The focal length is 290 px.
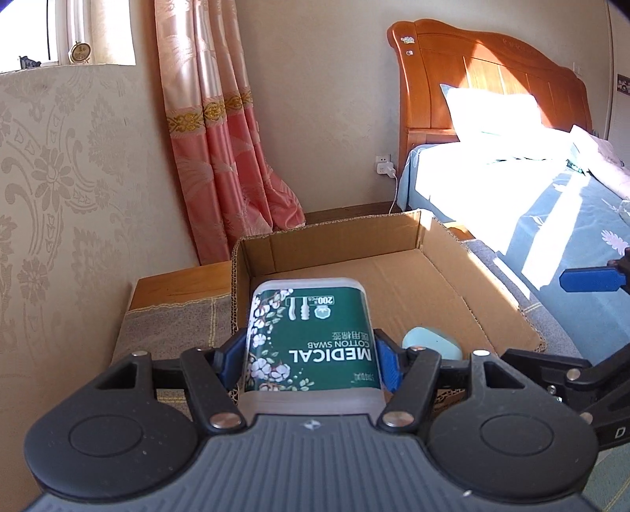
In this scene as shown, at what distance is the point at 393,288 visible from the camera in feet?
1.126

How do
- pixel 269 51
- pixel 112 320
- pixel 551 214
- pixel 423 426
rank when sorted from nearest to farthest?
pixel 423 426 → pixel 112 320 → pixel 551 214 → pixel 269 51

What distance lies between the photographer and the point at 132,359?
80mm

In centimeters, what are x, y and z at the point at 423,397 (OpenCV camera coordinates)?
(2.9, 3.5, 6.8)

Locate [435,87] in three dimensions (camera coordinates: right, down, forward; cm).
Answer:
(55.5, -80.0, 106.0)

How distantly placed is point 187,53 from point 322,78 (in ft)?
2.543

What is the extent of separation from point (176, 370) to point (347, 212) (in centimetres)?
148.7

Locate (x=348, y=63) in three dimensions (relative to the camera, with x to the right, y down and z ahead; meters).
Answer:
(0.165, -0.918, 1.098)

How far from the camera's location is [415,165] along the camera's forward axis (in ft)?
3.873

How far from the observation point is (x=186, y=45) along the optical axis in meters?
0.502

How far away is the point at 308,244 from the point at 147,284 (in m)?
0.261

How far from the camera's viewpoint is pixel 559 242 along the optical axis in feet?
1.871

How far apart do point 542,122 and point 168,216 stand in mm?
1877

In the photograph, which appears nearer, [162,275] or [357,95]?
[162,275]

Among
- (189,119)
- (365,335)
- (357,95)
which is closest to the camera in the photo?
(365,335)

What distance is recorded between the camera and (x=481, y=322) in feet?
0.902

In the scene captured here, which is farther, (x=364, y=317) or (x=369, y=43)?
(x=369, y=43)

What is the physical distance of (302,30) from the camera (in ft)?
3.190

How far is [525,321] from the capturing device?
206 millimetres

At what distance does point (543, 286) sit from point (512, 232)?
18.6cm

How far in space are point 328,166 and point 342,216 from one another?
279 mm

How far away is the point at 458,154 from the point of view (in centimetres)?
106.1

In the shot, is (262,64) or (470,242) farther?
(262,64)
